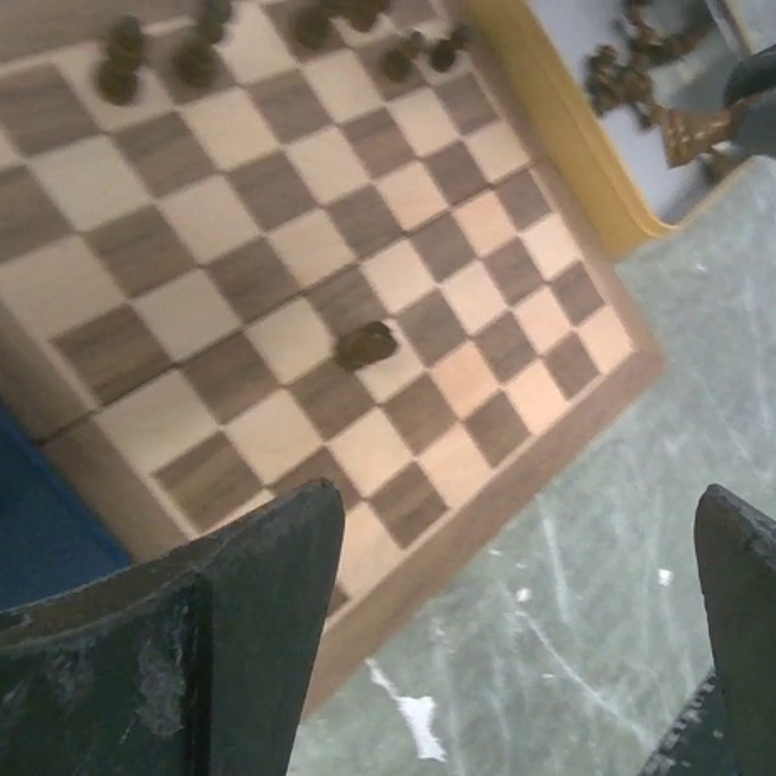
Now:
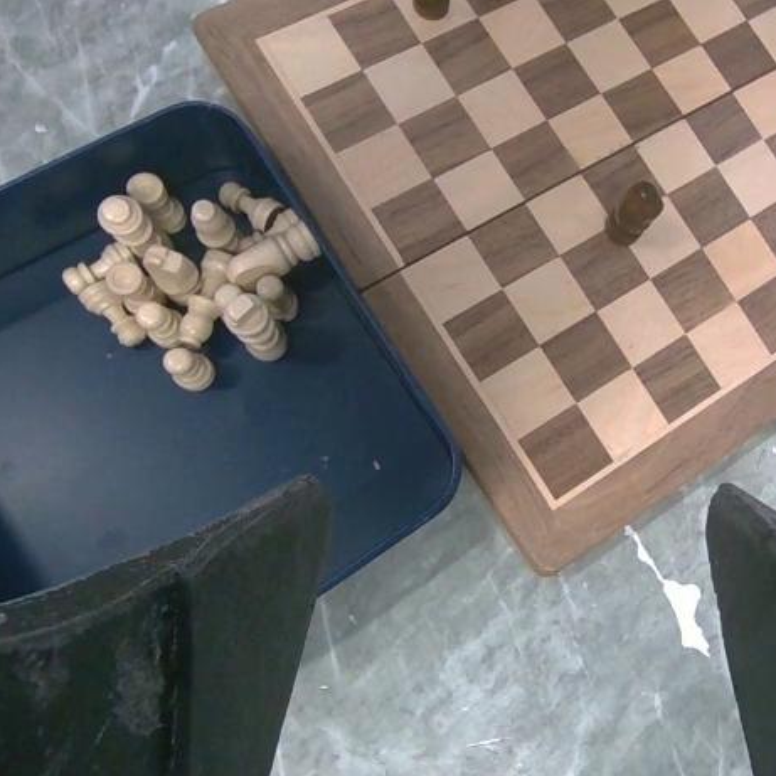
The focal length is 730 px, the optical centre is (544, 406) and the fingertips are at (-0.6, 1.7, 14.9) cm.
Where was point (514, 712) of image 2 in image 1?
out of view
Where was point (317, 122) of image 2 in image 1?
out of view
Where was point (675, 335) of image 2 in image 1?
[404, 461]
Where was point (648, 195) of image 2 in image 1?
[375, 318]
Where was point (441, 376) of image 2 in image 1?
[153, 535]
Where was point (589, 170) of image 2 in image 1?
[312, 291]
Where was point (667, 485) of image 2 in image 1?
[406, 612]
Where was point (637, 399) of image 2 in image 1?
[371, 532]
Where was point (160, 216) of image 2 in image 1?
out of view
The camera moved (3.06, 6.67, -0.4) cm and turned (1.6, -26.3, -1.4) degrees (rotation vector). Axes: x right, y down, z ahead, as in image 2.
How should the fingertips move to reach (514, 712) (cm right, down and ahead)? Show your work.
Same point in image 1: out of view, so can't triangulate
Depth ≈ 31.6 cm
Right of the camera = (x − centre x) × depth / focal length = (514 − 544) × 31.6 / 730 = -1.3 cm
Down from the camera = (y − centre y) × depth / focal length = (712 − 406) × 31.6 / 730 = 13.2 cm
From the fingertips = (right, down, depth) − fingertips = (-1.3, 13.2, 31.6) − (-0.6, 1.7, 14.9) = (-0.7, 11.5, 16.7) cm
Between the fingers? no
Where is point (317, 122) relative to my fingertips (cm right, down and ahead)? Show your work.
Same point in image 1: out of view, so can't triangulate
Depth ≈ 31.6 cm
Right of the camera = (x − centre x) × depth / focal length = (317 − 544) × 31.6 / 730 = -9.8 cm
Down from the camera = (y − centre y) × depth / focal length = (122 − 406) × 31.6 / 730 = -12.3 cm
From the fingertips = (right, down, depth) − fingertips = (-9.8, -12.3, 31.6) − (-0.6, 1.7, 14.9) = (-9.2, -14.0, 16.7) cm
Between the fingers? no
